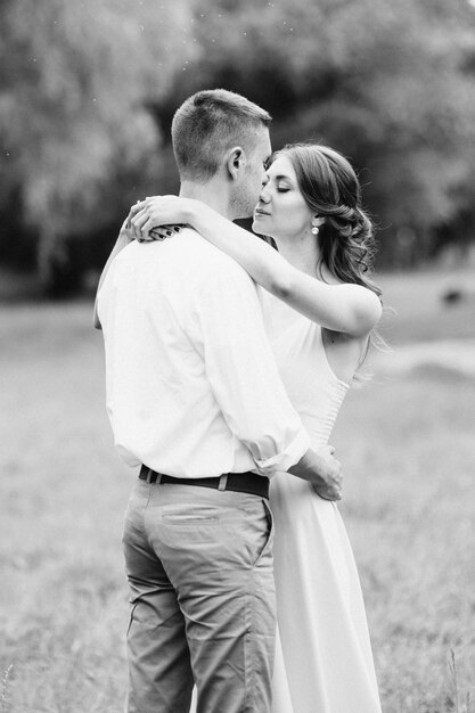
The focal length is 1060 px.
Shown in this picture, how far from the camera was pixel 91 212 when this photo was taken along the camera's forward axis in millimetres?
24141

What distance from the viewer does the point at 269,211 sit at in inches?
114

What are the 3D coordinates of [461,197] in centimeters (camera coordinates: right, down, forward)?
(678, -480, 3198)

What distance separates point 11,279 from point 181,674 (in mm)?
30504

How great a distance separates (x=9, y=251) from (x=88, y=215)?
27.1ft

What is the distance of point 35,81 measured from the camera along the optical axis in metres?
14.5

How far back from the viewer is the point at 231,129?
2574 millimetres

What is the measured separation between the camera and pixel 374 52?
66.0ft

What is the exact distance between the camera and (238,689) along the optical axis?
2430 mm

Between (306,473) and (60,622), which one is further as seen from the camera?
(60,622)

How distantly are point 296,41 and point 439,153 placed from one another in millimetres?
3618

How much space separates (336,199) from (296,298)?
1.47ft

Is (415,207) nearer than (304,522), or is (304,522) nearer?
(304,522)

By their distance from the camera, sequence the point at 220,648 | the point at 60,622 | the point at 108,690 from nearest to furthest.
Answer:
the point at 220,648 → the point at 108,690 → the point at 60,622

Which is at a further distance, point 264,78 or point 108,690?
point 264,78

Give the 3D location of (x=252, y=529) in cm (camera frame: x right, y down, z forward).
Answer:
(4, 41, 251)

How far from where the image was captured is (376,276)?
35.9 metres

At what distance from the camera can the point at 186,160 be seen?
8.55 ft

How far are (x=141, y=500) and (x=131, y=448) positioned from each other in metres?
0.14

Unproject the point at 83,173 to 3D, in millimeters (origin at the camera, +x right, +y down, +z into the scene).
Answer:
(-2317, -2754, 15945)

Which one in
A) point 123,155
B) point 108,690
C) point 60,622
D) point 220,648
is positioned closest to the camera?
point 220,648

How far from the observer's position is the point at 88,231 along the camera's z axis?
26.2 meters

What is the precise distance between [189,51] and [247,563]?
1480cm
